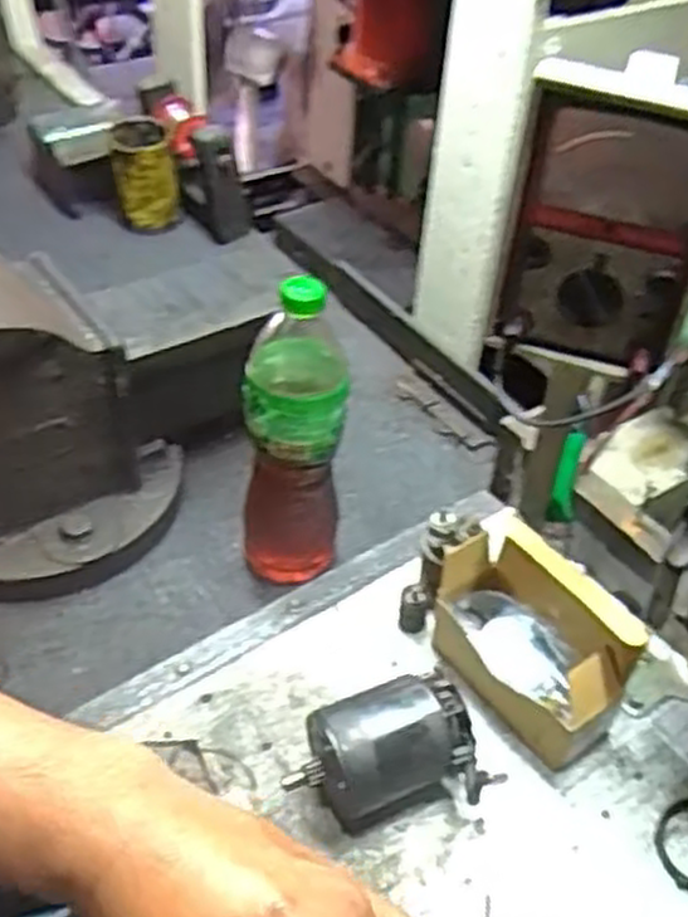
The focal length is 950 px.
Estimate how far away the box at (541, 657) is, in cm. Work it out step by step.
Endpoints: (449, 550), (614, 716)
True size: about 16.8 cm
Size in the image = sqrt((614 - 449)^2 + (716 - 550)^2) = 234 px
Distance = focal length * true size / size in the image = 950 * 16.8 / 234 = 68.2 cm
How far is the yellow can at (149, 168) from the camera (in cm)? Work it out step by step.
Endpoints: (135, 117), (156, 233)
True size: about 14.1 cm
Size in the image = sqrt((156 - 135)^2 + (233 - 117)^2) = 118 px
Distance = focal length * true size / size in the image = 950 * 14.1 / 118 = 113.5 cm
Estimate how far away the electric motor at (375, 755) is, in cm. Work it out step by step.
Endpoints: (283, 784), (471, 721)
True size: about 13.2 cm
Size in the image = sqrt((471 - 283)^2 + (784 - 721)^2) = 198 px
Distance = focal length * true size / size in the image = 950 * 13.2 / 198 = 63.3 cm
